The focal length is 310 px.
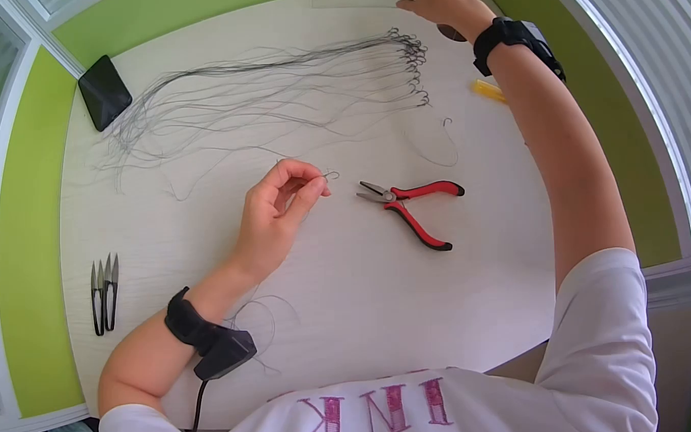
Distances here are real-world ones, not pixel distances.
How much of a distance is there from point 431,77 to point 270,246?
305 millimetres

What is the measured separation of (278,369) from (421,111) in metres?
0.346

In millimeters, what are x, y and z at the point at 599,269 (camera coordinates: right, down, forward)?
(173, 41, 157)

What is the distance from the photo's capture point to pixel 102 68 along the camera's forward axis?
0.384 m

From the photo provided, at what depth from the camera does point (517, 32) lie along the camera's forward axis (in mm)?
242

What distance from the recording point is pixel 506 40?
239mm

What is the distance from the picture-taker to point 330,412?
0.233 metres

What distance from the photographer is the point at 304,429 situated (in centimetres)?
21.0

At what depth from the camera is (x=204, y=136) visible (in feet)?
1.182

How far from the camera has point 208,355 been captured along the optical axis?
27.3 cm

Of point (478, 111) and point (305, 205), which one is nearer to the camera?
point (305, 205)

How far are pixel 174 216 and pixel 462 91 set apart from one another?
408mm

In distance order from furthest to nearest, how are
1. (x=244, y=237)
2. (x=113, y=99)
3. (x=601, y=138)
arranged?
1. (x=601, y=138)
2. (x=113, y=99)
3. (x=244, y=237)

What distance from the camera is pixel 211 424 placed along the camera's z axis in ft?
0.972

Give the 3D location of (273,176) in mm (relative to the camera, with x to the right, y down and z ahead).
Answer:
(-64, -35, 272)

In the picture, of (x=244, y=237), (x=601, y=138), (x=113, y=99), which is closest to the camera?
(x=244, y=237)

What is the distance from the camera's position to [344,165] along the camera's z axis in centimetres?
35.1

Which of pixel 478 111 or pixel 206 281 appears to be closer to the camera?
pixel 206 281

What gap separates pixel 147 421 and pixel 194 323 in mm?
116

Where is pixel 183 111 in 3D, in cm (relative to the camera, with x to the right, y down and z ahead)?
(-22.1, -14.1, 36.8)

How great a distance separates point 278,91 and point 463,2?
0.848 ft

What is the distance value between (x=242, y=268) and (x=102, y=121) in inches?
13.87
